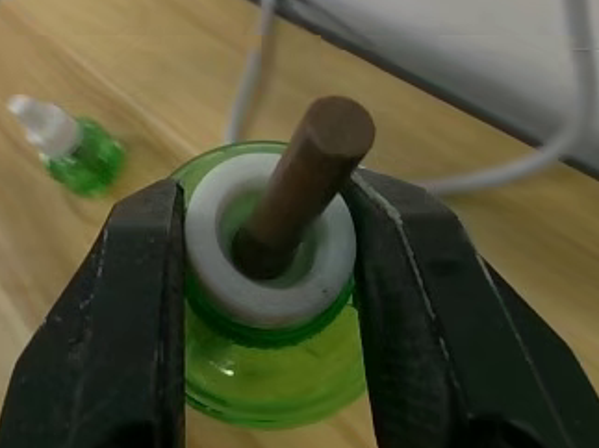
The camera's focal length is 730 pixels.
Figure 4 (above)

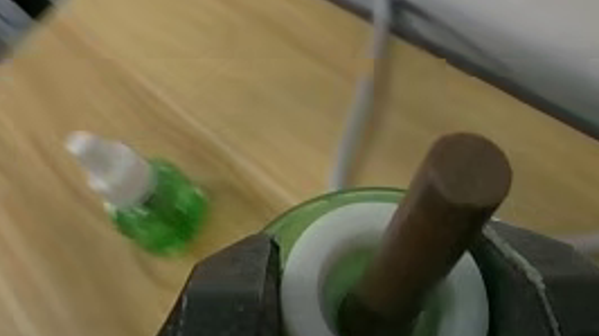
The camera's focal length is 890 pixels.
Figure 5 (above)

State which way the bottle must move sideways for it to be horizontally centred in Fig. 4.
right
